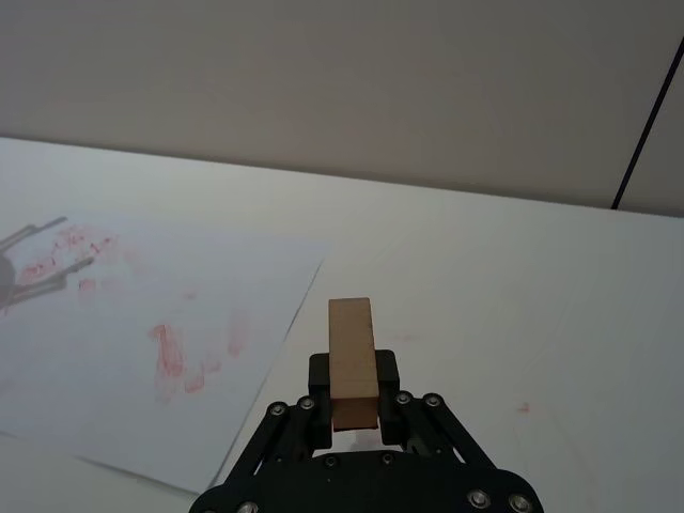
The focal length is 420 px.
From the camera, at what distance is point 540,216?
0.37 m

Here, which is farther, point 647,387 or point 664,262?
point 664,262

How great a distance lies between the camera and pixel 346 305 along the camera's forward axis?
176 mm

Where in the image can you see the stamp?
[351,355]

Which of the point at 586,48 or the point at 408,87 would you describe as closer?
the point at 586,48

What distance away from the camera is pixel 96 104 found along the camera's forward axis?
0.47 metres

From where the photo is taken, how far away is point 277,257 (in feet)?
1.17

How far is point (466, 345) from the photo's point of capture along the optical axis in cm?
28.4

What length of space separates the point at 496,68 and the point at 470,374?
241 millimetres

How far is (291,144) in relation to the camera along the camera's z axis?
437 mm

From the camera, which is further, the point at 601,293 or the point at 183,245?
the point at 183,245

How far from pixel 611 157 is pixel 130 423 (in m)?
0.42

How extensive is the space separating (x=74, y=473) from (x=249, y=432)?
3.97 inches

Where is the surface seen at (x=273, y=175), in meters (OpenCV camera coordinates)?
(-0.075, -0.086, 0.446)

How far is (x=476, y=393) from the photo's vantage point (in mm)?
259

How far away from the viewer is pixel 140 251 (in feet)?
1.21

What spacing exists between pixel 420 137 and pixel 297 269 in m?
0.17

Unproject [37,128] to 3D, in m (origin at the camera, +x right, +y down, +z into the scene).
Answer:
(-0.386, -0.162, 0.524)
